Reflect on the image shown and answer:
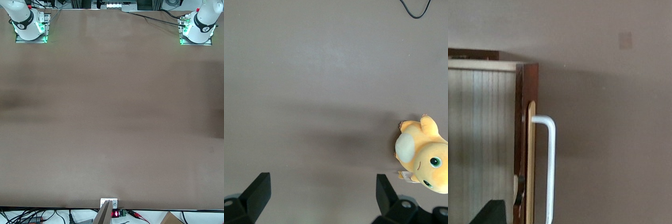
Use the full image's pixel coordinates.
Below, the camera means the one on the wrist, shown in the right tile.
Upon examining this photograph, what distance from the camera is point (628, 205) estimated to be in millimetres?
596

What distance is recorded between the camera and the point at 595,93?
564 mm

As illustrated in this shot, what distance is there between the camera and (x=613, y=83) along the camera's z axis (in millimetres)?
554

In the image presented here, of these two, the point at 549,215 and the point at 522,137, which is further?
the point at 549,215

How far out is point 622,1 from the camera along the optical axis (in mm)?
522

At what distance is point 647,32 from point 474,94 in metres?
0.31

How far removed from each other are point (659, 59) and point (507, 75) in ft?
0.91

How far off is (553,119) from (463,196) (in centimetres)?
20.2

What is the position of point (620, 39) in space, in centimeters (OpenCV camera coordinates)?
(10.8, -13.0, 53.5)

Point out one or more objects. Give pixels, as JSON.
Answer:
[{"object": "handle", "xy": [545, 175]}]

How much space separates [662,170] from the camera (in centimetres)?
56.9

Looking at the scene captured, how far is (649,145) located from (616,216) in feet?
0.51

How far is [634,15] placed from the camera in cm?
52.3

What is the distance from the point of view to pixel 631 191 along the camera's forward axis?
0.59 m

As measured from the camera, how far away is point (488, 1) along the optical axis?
568 mm

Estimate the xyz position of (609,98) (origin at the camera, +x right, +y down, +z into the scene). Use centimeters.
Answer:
(9.2, -2.6, 56.1)

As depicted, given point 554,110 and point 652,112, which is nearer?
point 652,112

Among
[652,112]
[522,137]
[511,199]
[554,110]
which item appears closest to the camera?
[522,137]
